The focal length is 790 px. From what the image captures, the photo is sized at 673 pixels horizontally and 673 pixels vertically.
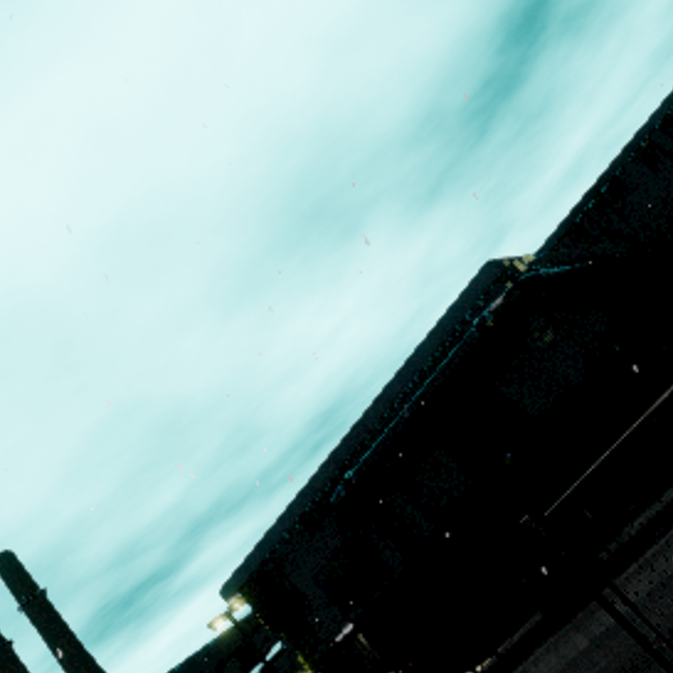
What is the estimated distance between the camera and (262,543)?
38627 mm

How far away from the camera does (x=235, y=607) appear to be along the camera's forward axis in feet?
136

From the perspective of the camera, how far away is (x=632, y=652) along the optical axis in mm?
15457

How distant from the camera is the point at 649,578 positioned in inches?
773

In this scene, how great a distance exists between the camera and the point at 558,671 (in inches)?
780
